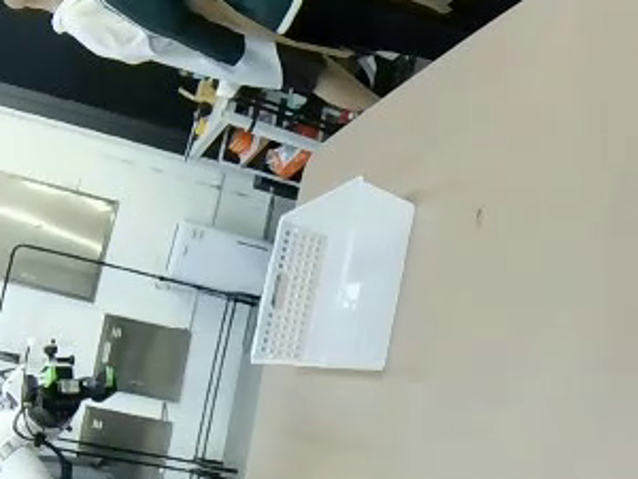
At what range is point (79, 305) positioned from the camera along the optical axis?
4192mm

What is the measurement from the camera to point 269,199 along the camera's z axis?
465.9cm

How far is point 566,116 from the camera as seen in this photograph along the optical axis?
634 mm

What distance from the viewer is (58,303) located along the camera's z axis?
4.154 meters

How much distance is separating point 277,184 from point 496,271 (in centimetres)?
374.5

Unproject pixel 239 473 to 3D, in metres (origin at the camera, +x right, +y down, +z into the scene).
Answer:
(-0.449, 1.253, 4.058)

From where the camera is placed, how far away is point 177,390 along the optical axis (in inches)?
169.34

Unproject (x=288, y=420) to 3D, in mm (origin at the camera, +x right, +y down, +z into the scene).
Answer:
(-45, 251, 1062)

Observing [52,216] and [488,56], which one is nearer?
[488,56]

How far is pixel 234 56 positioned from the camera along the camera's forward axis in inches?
93.25

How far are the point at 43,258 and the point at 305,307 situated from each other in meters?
3.435

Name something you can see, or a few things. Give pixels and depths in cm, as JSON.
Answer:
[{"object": "basket", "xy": [339, 279], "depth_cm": 101.0}]

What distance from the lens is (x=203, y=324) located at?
440.1 centimetres

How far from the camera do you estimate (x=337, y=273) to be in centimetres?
102.8

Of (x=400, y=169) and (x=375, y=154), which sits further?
(x=375, y=154)

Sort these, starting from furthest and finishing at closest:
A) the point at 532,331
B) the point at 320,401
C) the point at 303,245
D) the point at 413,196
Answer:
the point at 303,245 → the point at 320,401 → the point at 413,196 → the point at 532,331

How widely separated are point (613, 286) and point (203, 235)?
3.835 metres

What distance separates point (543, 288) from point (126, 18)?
1714 mm
